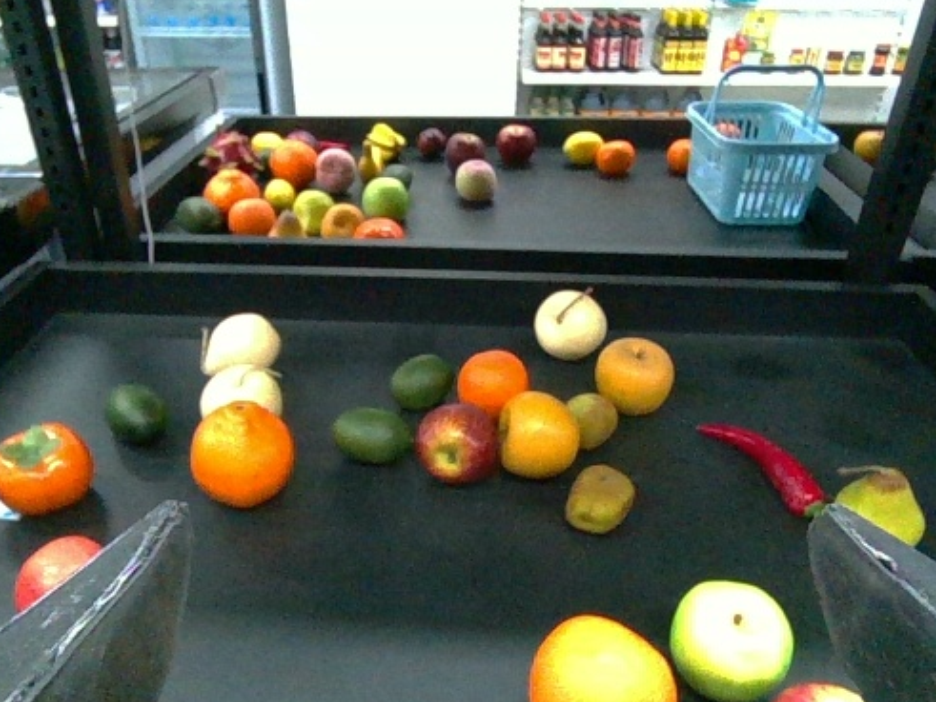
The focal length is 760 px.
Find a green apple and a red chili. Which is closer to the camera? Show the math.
Green apple: pixel (732, 638), depth ≈ 52.9 cm
Red chili: pixel (792, 479), depth ≈ 71.9 cm
Depths: 52.9 < 71.9
Closer to the camera: green apple
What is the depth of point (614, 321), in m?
1.023
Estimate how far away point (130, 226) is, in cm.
108.5
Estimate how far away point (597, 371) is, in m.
0.868
